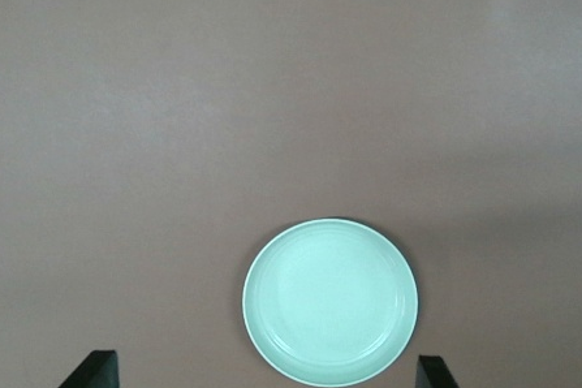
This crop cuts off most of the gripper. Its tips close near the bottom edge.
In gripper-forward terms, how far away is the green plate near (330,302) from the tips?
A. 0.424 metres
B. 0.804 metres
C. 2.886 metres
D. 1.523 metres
A
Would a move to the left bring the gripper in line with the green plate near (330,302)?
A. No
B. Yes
A
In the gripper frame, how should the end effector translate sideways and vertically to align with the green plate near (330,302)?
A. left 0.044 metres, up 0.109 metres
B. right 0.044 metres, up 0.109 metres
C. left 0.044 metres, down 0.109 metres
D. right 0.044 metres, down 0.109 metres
D
